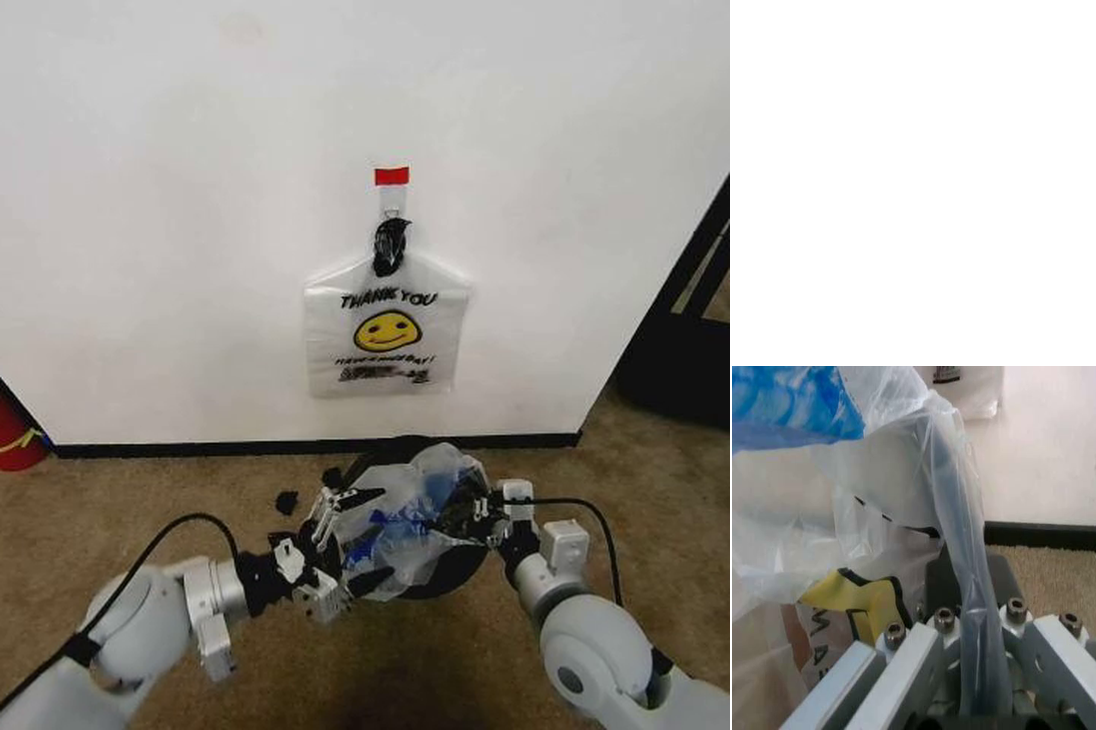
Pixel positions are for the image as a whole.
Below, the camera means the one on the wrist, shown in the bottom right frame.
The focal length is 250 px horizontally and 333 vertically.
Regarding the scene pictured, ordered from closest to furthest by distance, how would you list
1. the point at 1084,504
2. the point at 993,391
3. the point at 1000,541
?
the point at 993,391 < the point at 1084,504 < the point at 1000,541

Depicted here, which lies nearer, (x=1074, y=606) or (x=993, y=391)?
(x=993, y=391)

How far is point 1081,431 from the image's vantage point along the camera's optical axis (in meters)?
0.35

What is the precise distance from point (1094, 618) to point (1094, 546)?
118 millimetres

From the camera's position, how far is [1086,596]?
0.43 m

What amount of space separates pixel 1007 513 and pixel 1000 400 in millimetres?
173

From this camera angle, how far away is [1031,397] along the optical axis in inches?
13.32

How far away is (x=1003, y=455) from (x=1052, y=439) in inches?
2.99

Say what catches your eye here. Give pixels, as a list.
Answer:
- bag (958,556)

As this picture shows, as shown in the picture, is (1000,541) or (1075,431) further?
(1000,541)

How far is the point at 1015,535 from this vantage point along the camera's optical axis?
493 mm

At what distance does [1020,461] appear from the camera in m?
0.40

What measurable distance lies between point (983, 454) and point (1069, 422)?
0.13m

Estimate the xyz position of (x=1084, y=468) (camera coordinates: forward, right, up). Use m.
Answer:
(0.381, 0.279, 0.098)

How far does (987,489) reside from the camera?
0.45 m

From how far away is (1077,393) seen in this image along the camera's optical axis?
1.056 ft

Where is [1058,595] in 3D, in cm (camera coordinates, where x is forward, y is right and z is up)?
(44.2, 27.2, -6.7)

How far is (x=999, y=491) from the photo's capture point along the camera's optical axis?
444 millimetres
